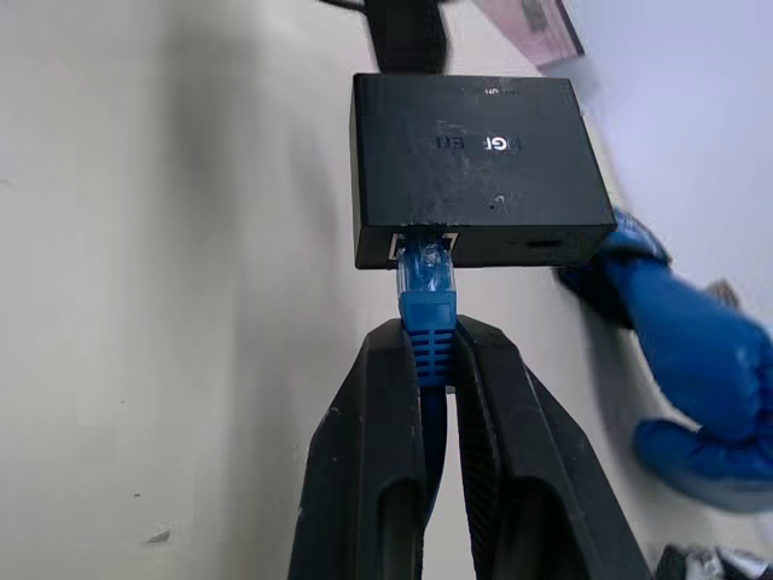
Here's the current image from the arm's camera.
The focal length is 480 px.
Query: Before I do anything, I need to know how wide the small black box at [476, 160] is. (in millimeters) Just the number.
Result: 53
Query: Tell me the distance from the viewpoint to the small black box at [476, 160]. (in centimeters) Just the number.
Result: 10
